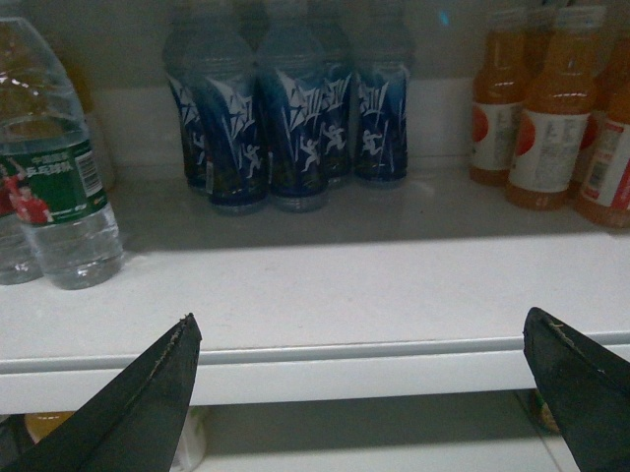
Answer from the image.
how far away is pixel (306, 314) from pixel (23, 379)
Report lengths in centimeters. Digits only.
19.3
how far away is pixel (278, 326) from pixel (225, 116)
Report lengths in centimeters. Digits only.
22.7
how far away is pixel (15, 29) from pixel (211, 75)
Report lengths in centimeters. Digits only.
15.3
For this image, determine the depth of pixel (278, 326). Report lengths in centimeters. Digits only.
28.3
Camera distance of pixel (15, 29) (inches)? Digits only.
9.9
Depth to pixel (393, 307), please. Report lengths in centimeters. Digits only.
30.1
